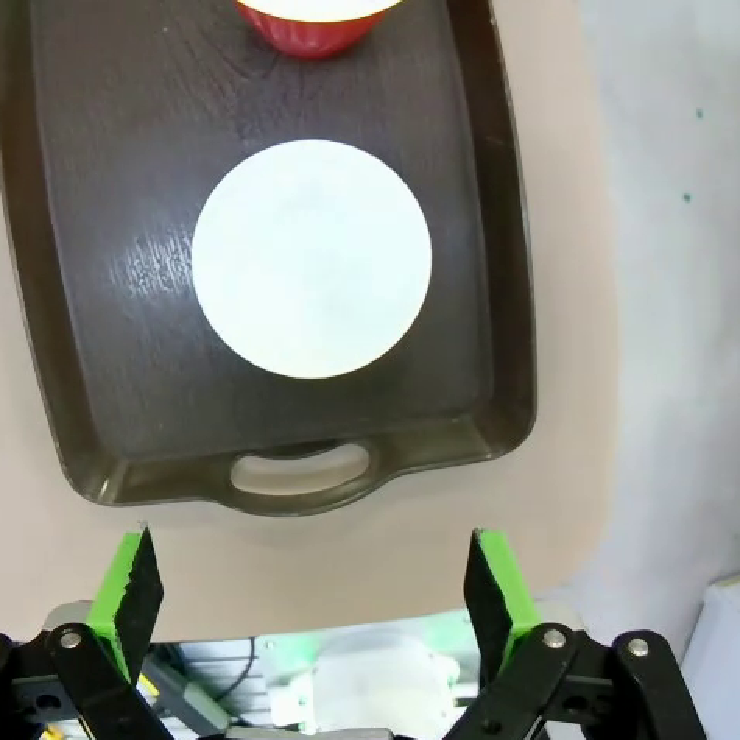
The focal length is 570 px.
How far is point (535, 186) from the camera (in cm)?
30.2
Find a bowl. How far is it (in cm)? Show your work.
Pixel: (310, 259)
Opposite edges: (192, 258), (430, 258)
Size in pixels = 430 - 192 = 238 px
Real size: about 11.2 cm
Distance = focal length * real size / size in pixels = 570 * 11.2 / 238 = 26.8 cm
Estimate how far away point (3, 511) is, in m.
0.361
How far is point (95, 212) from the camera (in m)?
0.304
